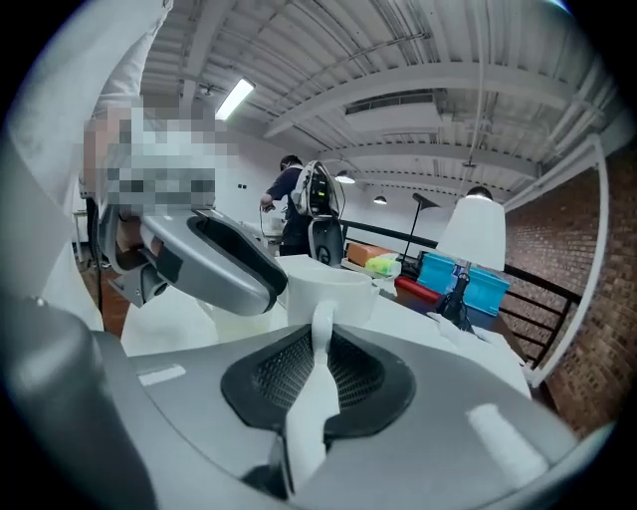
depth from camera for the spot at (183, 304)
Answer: Somewhere near 23.5 cm.
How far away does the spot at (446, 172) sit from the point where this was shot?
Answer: 315.3 cm.
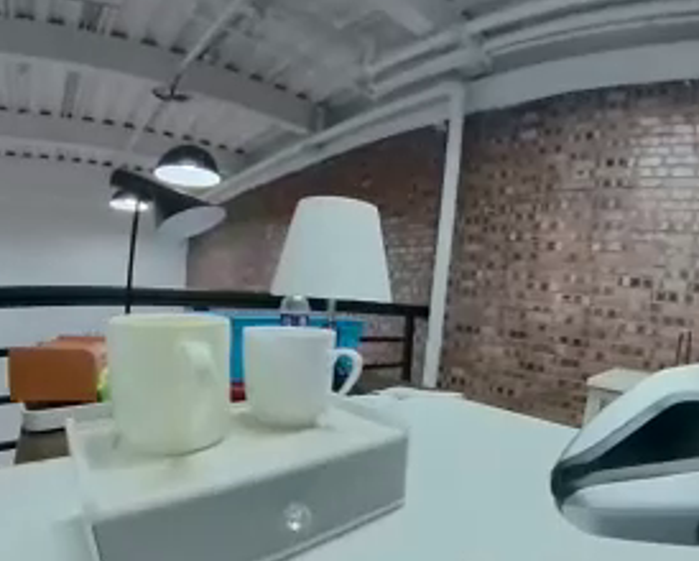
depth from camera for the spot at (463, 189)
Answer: Somewhere near 263.7 cm.
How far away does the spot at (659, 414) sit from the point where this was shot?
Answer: 13.7 cm.
